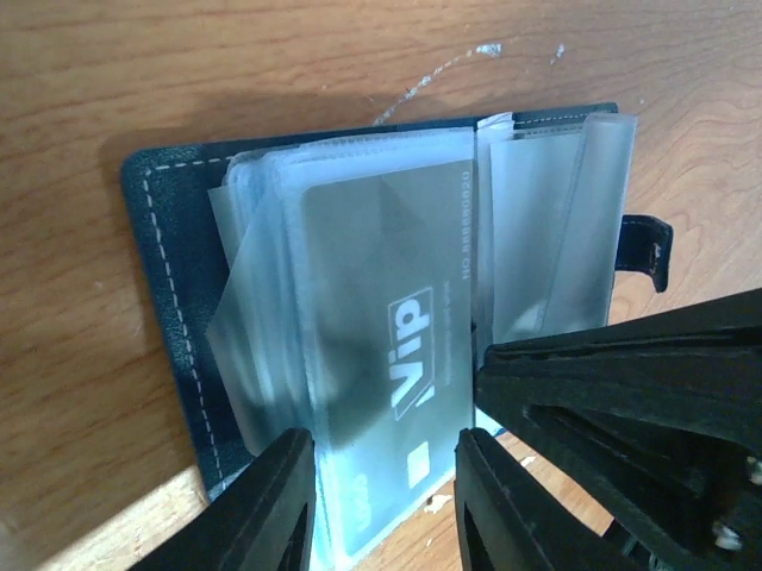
Is the right half of the image free of the dark blue wallet?
a. no b. yes
b. yes
Moving the dark grey VIP card at (387,237) only sideways to close the gap with the dark blue wallet, does it go right or left?
a. left b. right
a. left
